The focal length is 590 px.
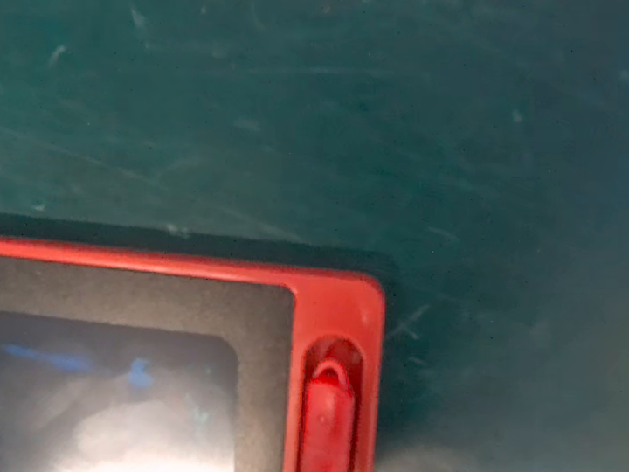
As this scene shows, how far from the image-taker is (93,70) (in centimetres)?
10.0

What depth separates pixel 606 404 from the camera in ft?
0.34

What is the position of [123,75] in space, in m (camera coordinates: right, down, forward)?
(-0.033, -0.025, 0.100)

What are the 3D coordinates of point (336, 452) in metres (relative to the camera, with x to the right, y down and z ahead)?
(0.004, 0.034, 0.098)

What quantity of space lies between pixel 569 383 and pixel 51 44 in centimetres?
10.4

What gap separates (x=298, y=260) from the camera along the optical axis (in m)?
0.10

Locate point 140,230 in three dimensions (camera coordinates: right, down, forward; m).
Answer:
(-0.031, -0.001, 0.104)

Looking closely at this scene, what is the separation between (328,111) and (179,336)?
0.149ft

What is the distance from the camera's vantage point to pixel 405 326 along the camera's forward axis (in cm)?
10.4

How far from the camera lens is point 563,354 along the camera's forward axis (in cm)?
10.3

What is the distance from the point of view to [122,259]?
0.342ft

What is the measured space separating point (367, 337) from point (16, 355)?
2.63 inches

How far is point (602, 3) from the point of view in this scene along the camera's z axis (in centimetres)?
9.5

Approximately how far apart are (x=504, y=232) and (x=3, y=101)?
0.09m

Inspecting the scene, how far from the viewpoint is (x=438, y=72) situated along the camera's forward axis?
0.320ft

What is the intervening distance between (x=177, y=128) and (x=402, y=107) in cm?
3.8

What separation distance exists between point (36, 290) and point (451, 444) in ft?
0.27

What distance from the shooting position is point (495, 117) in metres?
0.10
